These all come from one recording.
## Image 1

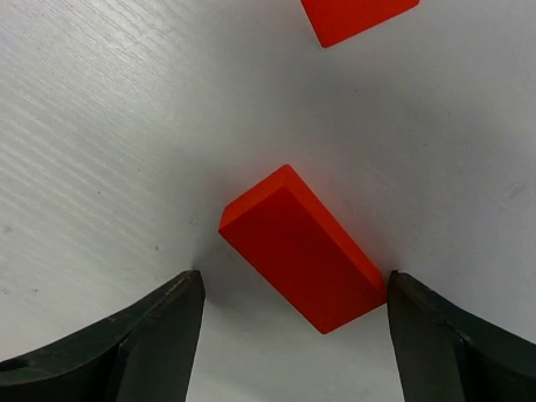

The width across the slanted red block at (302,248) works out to 1.0 inches.
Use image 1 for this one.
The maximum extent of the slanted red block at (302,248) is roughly 2.0 inches.
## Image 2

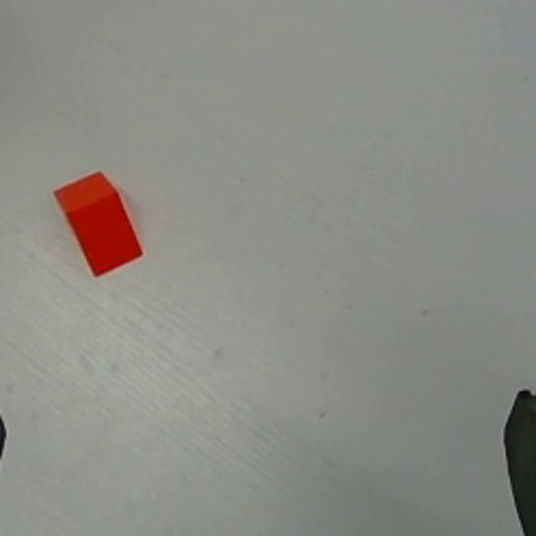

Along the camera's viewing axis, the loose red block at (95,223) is 15.1 inches out.
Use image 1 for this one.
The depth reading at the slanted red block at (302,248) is 5.0 inches.
